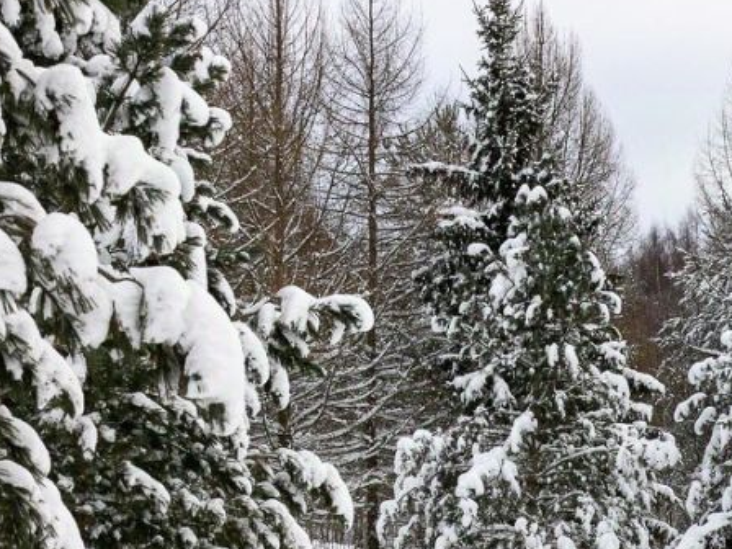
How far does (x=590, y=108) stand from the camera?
2948 centimetres

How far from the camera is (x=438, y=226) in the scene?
1785cm

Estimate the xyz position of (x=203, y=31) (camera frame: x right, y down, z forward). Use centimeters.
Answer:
(-122, -185, 841)

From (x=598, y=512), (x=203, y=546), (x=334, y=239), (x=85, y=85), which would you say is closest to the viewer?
(x=85, y=85)

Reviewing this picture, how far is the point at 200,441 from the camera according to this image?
7000 millimetres

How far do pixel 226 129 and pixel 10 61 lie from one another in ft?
14.2

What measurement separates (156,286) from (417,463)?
14.8 meters

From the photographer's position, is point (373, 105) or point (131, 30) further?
point (373, 105)

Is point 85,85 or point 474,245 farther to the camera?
point 474,245

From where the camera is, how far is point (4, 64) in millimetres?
3445

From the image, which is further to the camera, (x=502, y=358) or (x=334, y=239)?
(x=334, y=239)

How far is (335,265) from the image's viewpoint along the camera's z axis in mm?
20038

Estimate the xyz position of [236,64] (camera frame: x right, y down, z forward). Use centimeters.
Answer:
(-216, -356, 1862)

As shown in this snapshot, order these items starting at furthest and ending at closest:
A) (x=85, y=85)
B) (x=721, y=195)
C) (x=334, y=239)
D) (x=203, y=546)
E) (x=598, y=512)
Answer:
1. (x=721, y=195)
2. (x=334, y=239)
3. (x=598, y=512)
4. (x=203, y=546)
5. (x=85, y=85)

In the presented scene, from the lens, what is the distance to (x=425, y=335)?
20.1 metres

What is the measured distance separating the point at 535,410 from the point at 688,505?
12.1ft

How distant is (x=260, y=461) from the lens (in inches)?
292

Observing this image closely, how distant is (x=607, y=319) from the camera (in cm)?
1710

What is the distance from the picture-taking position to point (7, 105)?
3489 millimetres

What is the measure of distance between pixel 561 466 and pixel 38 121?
13.4 meters

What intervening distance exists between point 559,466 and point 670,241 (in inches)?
1333

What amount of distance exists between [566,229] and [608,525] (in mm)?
4474

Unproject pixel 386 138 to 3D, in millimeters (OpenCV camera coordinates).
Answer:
(445, -2719, 21623)
